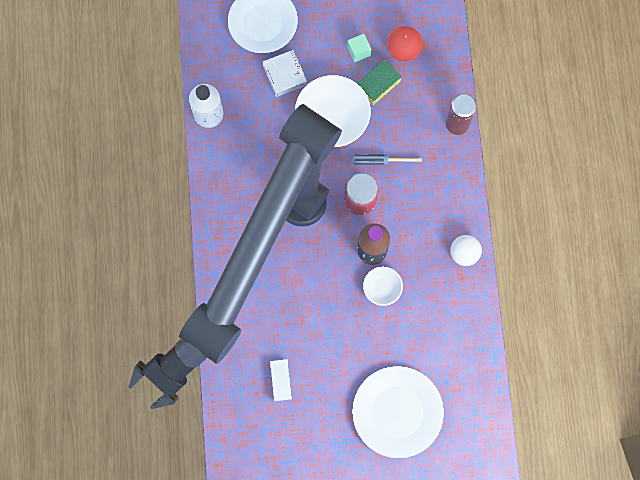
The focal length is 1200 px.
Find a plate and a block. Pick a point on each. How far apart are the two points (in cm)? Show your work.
Plate: pixel (262, 24), depth ≈ 273.2 cm
Block: pixel (280, 380), depth ≈ 253.4 cm
Offset across the image ≈ 78.8 cm
Depth offset = 273.2 - 253.4 = 19.8 cm
Straight-line distance = √(offset across the image² + depth offset²) = √(78.8² + 19.8²) = 81.2 cm
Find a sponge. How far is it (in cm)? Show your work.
Position in the image: (379, 81)
Edge pixels: (366, 93), (393, 69)
Apparent span = √((393 - 366)² + (93 - 69)²) = 36 px
Real span ≈ 8.2 cm
Depth = focal length · real span / apparent span = 1200 · 8.2 / 36 = 273.3 cm
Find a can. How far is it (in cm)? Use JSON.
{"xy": [460, 114], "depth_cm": 255.0}
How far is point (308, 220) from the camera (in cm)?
259.9
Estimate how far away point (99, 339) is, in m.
3.287
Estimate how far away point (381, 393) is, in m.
2.548
